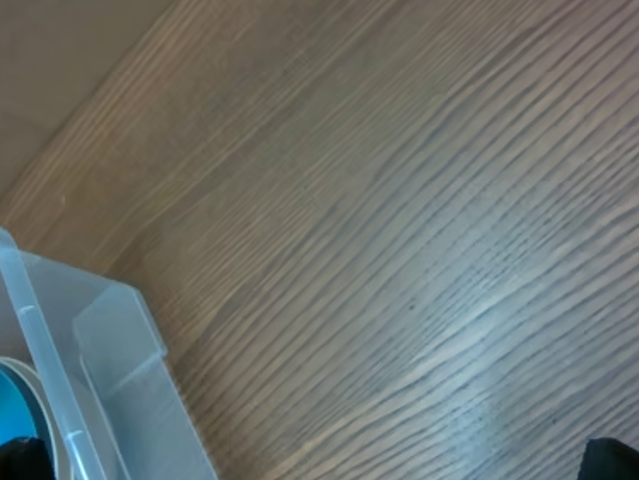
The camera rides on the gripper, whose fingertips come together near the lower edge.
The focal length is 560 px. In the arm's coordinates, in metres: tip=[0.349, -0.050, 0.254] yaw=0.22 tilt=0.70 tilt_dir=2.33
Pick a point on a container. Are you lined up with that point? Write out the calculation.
Container: pixel (31, 320)
Going straight down, the gripper lands at: (483, 389)
Error right in the image ~ -0.234 m
Error up in the image ~ 0.039 m
Image right, in the arm's axes = (cos(yaw), sin(yaw)) = (cos(0.22), sin(0.22)) = (0.976, 0.218)
Image up, in the arm's axes = (-sin(yaw), cos(yaw)) = (-0.218, 0.976)
Move = error right * image right + error up * image up = -0.234 * (0.976, 0.218) + 0.039 * (-0.218, 0.976) = (-0.237, -0.013) m
New position = tip + move = (0.349, -0.050) + (-0.237, -0.013) = (0.112, -0.063) m
Length of the move = sqrt((-0.237)**2 + (-0.013)**2) = 0.237 m
Lined up (within 0.02 m)? 0.237 >= 0.02, so no
